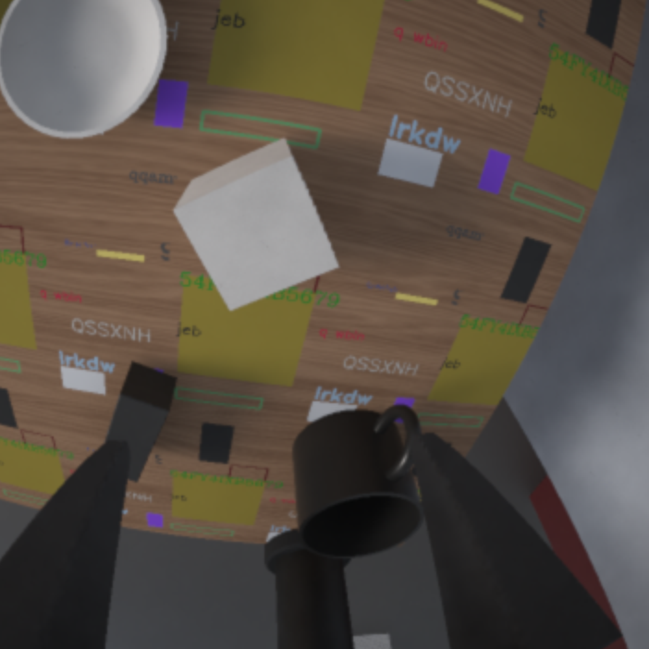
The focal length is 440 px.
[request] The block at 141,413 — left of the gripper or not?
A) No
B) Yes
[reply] B)
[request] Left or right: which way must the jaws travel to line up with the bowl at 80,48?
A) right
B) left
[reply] B)
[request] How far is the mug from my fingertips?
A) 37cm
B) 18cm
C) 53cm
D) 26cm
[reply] B)
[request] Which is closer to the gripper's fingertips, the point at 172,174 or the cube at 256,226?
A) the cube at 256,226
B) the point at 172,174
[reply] A)
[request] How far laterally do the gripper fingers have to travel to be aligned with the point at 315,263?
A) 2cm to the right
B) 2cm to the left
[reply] A)
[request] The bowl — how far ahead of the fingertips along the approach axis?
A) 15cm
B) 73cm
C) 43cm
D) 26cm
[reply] A)
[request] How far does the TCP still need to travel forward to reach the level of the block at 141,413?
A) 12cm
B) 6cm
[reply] A)
